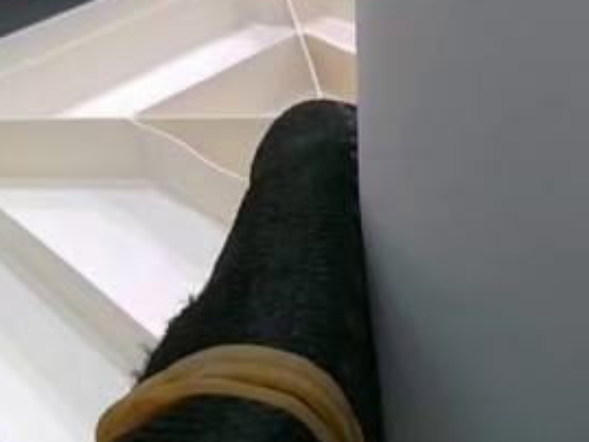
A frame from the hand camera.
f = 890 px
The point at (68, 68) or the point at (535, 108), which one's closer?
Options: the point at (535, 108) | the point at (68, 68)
the point at (535, 108)

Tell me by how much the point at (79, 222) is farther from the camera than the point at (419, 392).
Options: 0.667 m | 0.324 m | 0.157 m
0.324 m

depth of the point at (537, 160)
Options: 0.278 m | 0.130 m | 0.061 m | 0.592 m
0.061 m

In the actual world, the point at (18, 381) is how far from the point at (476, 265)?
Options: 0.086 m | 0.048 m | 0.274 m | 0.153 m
0.274 m

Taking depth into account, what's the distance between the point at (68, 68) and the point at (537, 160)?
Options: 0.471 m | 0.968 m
0.471 m

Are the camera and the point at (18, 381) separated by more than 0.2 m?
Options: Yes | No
Yes

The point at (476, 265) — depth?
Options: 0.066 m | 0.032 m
0.066 m

